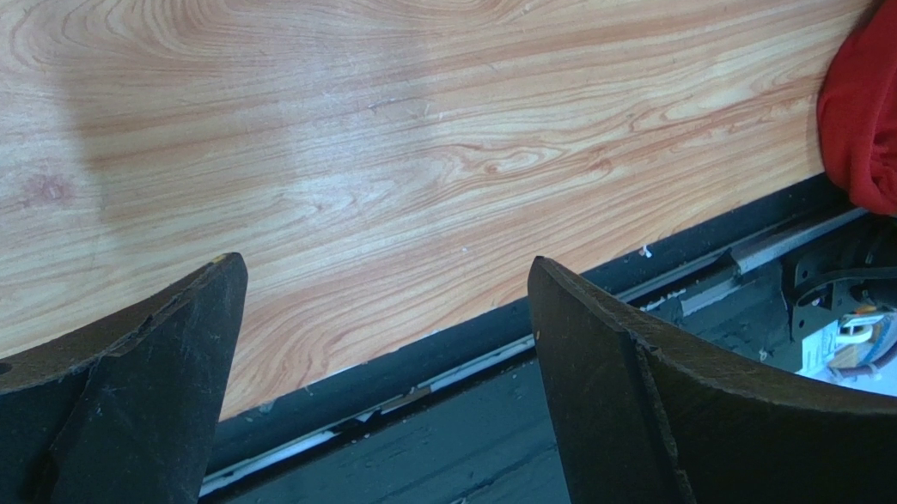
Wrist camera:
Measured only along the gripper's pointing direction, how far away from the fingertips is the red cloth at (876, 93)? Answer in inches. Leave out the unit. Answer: 7.6
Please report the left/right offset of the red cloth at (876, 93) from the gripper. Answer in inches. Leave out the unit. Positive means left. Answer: -11.9
